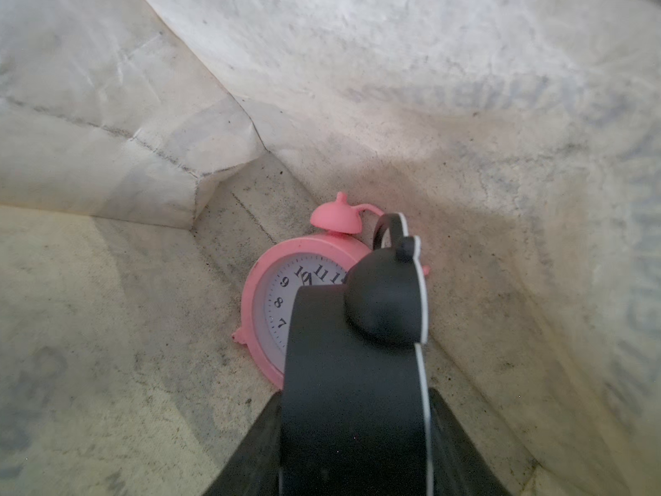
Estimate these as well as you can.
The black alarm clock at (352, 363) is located 2.4 cm from the end effector's fingertips.
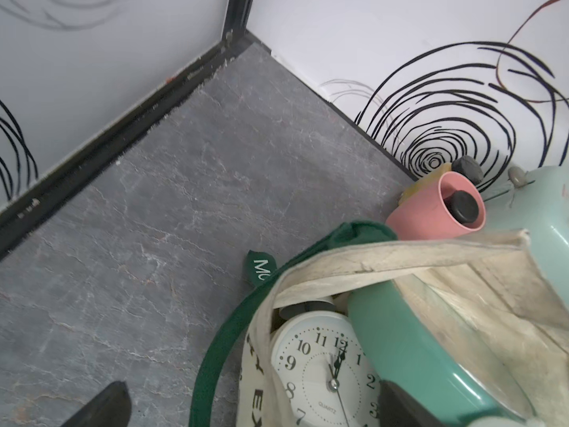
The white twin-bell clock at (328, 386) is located 11.8 cm from the end effector's fingertips.
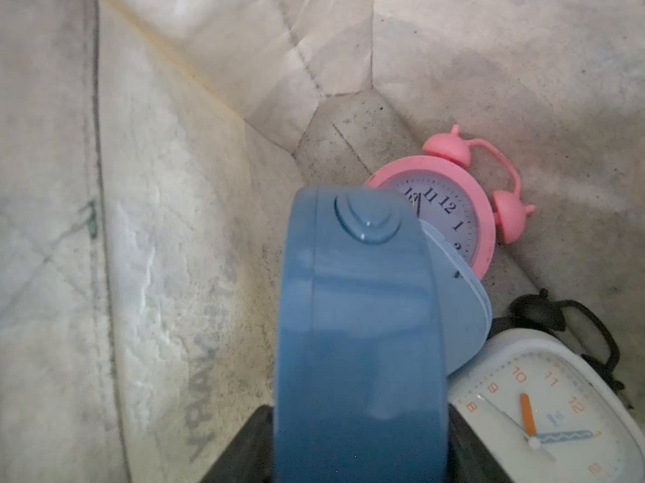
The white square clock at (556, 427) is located 13.3 cm from the end effector's fingertips.
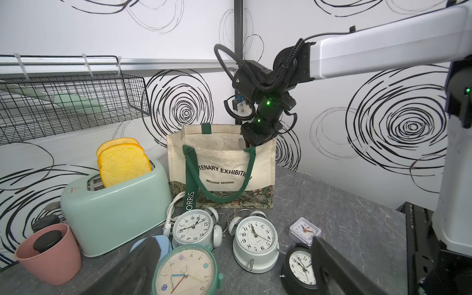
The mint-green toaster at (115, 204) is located 41.1 cm from the end effector's fingertips.
